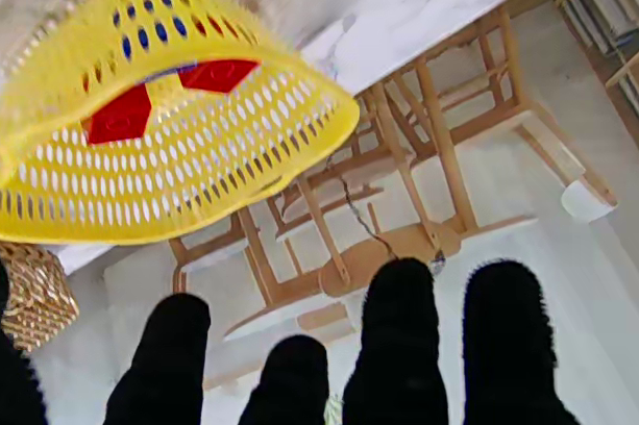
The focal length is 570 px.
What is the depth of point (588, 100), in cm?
68.0
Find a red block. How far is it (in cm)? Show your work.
Position in the image: (118, 124)
Edges: (85, 133), (151, 106)
Apparent span = sqrt((151 - 85)^2 + (133 - 106)^2) = 71 px
Real span: about 3.7 cm
Depth = focal length * real span / apparent span = 570 * 3.7 / 71 = 29.7 cm
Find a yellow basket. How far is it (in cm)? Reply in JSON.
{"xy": [141, 189], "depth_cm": 35.1}
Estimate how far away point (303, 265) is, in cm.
74.7
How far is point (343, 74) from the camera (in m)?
0.397
